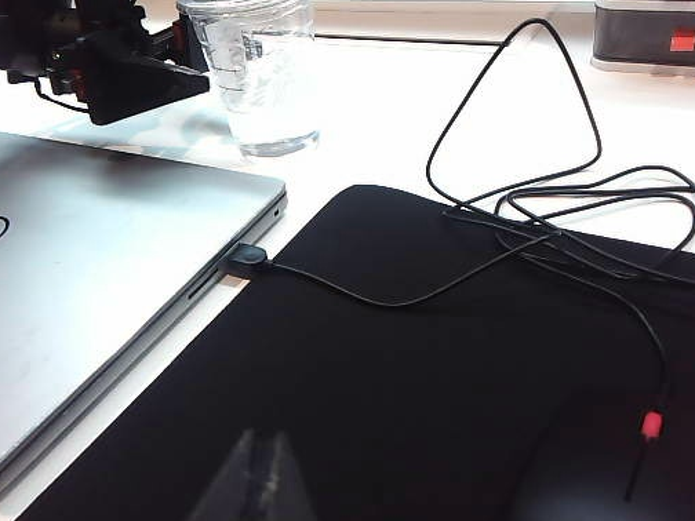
How would the gripper need to translate, in its own coordinates, for its tips to touch the black mouse? Use inches. A rough figure will do. right by 4; down by 3; forward by 2
how much left or right till im lined up with the laptop
Use inches. A rough figure will do. left by 6
How far ahead of your fingertips is the laptop, counting only the way the gripper faces? Use inches. A rough figure will do. Number only. 9
